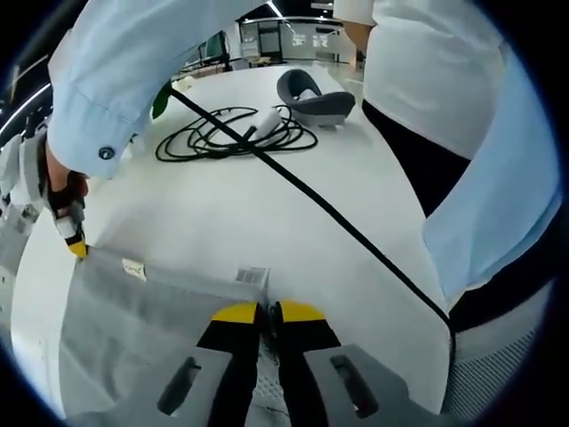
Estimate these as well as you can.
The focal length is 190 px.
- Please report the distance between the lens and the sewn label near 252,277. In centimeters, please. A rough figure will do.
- The estimated depth of the sewn label near 252,277 from the camera is 15 cm.
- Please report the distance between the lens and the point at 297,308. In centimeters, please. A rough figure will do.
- The estimated depth of the point at 297,308 from the camera is 10 cm.
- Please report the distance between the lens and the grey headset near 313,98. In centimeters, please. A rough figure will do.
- The estimated depth of the grey headset near 313,98 from the camera is 26 cm.
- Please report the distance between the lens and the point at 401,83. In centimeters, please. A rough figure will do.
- The estimated depth of the point at 401,83 from the camera is 20 cm.
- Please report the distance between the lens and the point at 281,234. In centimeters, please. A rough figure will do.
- The estimated depth of the point at 281,234 from the camera is 19 cm.
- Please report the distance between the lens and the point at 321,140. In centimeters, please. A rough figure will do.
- The estimated depth of the point at 321,140 from the camera is 29 cm.
